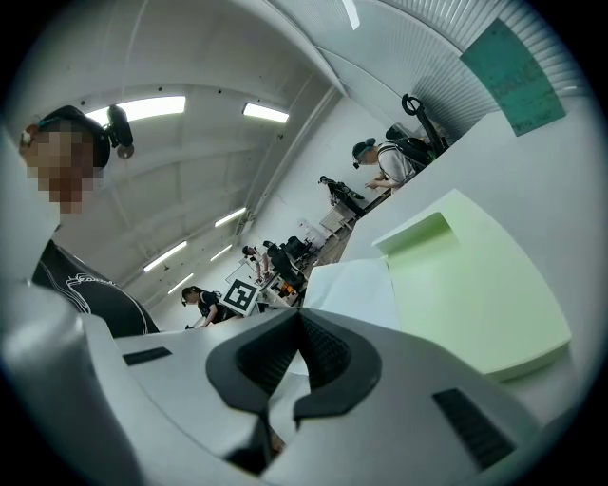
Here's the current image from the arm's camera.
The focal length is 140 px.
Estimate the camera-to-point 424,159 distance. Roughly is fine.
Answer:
0.8 m
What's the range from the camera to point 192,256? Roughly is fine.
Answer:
5.1 m
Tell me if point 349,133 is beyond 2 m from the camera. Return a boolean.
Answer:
True
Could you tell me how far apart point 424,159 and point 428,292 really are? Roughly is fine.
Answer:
1.2 m
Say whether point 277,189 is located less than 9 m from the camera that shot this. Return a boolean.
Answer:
True
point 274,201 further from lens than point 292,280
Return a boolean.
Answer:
True
